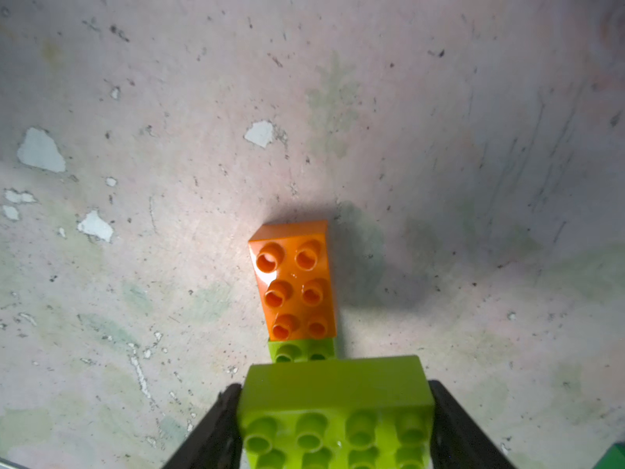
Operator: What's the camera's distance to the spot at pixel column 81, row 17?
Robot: Approximately 4.3 inches
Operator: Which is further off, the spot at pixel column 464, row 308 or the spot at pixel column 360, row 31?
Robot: The spot at pixel column 464, row 308
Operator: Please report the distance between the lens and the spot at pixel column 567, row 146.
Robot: Approximately 4.0 inches
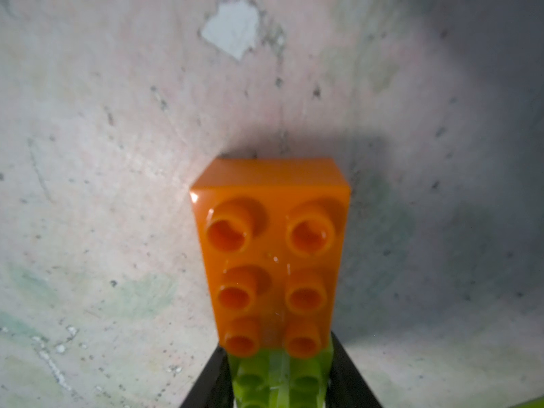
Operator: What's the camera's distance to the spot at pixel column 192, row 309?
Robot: Approximately 3.5 inches
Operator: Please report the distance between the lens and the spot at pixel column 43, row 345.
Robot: Approximately 4.0 inches
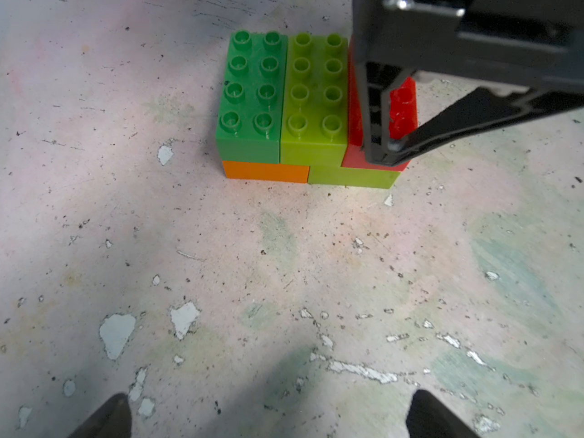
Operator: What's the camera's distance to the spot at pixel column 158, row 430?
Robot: Approximately 5.4 inches
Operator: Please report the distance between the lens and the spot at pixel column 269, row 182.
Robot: Approximately 6.9 inches
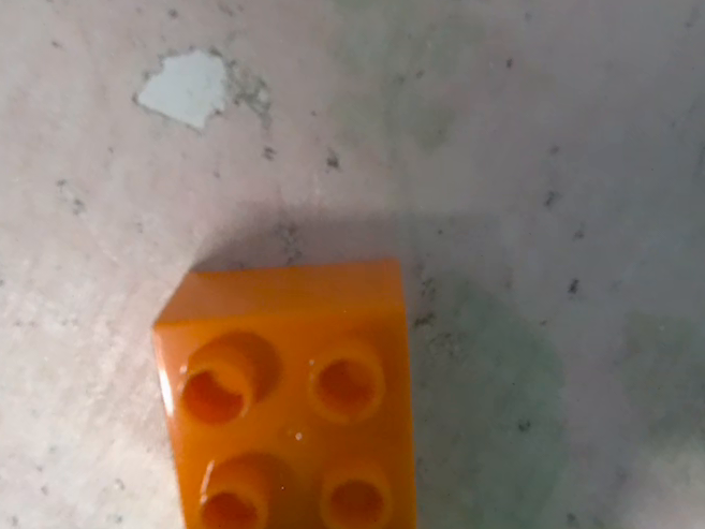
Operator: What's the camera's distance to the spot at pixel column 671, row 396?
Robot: Approximately 4.1 inches
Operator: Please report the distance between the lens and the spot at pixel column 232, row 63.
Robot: Approximately 3.6 inches
